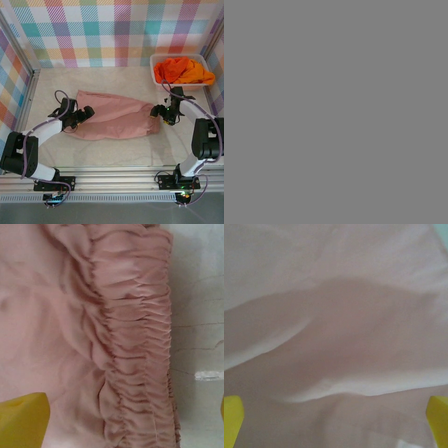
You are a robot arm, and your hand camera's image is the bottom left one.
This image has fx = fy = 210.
[INFO] distance, fingertips to the waistband seen at (133, 330): 33 millimeters
